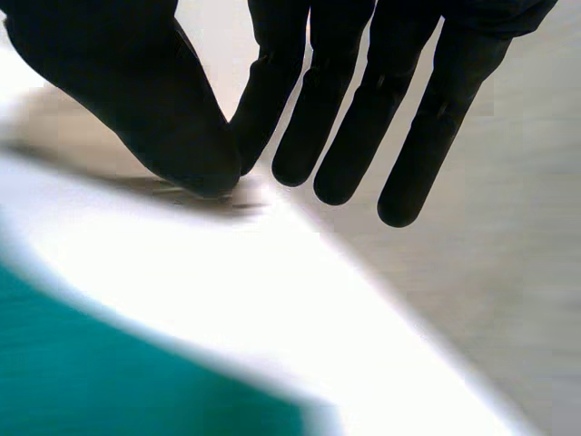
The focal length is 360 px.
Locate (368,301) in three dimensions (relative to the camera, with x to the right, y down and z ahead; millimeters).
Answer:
(109, 116, 481)

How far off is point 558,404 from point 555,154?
0.926 ft

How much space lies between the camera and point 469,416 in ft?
1.18

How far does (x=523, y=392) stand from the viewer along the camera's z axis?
0.40m

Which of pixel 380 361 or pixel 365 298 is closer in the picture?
pixel 380 361

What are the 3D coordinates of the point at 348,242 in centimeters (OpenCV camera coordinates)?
(10.2, 4.5, 60.3)

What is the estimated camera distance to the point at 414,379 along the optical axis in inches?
14.05

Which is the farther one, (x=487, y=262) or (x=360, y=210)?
(x=360, y=210)

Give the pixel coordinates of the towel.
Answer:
[109,364]

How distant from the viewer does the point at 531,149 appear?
0.45m

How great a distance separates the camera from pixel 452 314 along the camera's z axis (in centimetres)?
46.8

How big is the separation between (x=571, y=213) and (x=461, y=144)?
0.16 m

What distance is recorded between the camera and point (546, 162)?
434 mm

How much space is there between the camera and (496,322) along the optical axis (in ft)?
1.42

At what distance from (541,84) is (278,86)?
18.81 inches

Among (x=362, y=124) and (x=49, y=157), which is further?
(x=49, y=157)

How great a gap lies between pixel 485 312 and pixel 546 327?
0.207 feet

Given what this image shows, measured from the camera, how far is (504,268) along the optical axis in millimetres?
441
